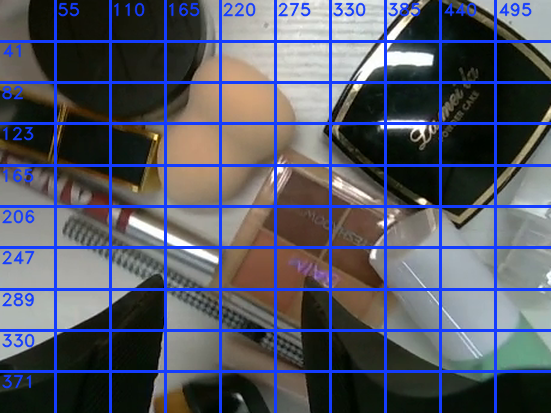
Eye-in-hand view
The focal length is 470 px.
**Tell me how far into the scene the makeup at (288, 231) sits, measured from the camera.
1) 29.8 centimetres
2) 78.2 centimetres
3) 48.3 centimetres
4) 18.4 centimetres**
4) 18.4 centimetres

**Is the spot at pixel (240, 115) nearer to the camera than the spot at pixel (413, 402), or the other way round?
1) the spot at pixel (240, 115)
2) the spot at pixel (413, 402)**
2) the spot at pixel (413, 402)

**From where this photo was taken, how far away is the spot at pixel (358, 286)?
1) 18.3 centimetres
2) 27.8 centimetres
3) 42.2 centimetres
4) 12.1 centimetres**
1) 18.3 centimetres

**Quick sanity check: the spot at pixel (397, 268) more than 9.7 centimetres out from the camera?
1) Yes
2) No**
1) Yes

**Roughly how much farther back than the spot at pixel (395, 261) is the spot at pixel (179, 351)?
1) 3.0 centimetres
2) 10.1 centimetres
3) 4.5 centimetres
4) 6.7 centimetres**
3) 4.5 centimetres

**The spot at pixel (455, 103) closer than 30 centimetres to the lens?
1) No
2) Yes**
2) Yes

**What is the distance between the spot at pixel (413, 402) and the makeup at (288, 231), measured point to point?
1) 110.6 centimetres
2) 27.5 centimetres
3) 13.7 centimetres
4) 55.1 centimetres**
3) 13.7 centimetres

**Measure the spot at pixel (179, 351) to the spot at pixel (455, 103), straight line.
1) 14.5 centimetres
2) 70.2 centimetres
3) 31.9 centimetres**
1) 14.5 centimetres

